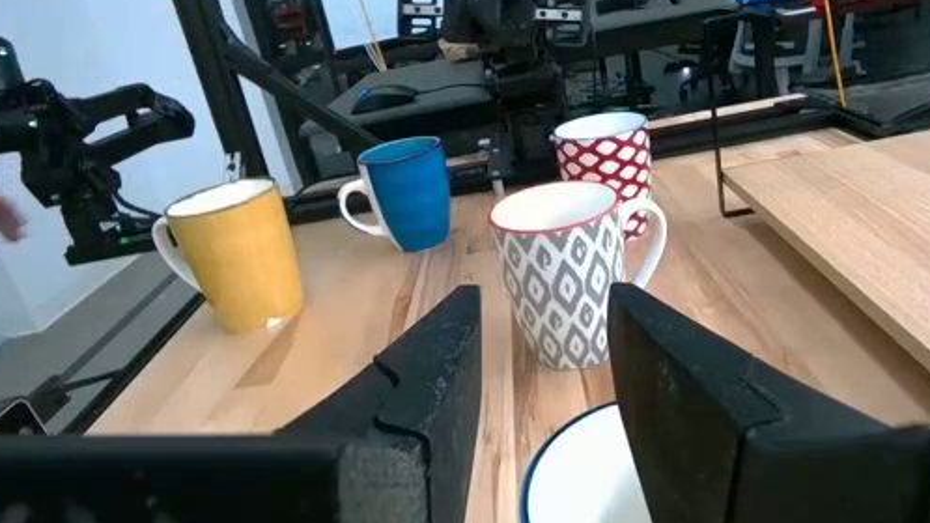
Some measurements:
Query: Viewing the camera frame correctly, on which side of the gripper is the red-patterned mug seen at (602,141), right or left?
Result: right
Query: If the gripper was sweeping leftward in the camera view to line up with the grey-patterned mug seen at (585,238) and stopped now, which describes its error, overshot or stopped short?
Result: overshot
